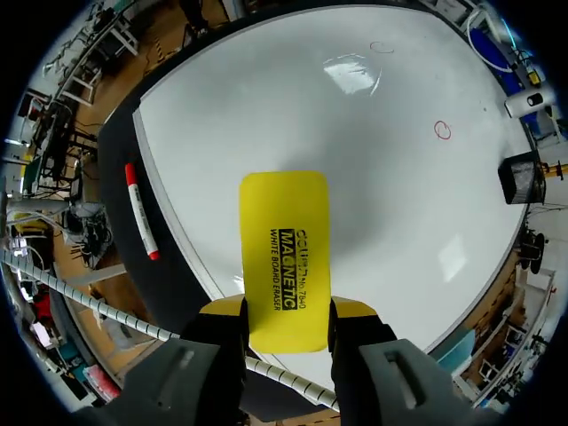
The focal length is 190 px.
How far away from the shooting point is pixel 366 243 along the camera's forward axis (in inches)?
6.86

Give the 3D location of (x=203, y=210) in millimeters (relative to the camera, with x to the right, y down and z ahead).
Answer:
(-90, -7, 184)

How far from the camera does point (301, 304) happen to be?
87mm

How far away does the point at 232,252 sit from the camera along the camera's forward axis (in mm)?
182

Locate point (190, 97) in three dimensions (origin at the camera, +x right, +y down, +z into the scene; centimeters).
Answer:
(-13.1, -16.0, 18.6)

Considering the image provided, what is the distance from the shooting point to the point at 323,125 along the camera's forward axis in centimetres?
17.7

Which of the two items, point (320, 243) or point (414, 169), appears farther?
point (414, 169)

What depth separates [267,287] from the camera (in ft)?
0.29

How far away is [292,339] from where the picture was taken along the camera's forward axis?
0.278ft

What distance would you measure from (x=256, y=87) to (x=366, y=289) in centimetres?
25.9

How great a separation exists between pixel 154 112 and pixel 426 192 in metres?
0.38

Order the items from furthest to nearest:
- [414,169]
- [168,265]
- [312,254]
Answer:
[168,265]
[414,169]
[312,254]

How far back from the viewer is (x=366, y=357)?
0.05m

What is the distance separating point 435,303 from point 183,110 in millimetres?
413

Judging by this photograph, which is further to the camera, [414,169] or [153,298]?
[153,298]

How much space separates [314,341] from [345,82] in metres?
0.25

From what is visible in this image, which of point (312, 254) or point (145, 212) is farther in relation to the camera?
point (145, 212)

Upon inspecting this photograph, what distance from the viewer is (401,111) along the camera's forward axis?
6.72 inches

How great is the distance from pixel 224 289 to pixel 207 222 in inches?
2.93

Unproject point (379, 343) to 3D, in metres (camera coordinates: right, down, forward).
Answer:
(0.035, 0.049, 0.054)

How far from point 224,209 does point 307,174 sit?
0.12 m

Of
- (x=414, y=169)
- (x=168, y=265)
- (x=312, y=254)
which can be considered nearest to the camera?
(x=312, y=254)

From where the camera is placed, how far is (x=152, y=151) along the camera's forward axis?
0.19 meters
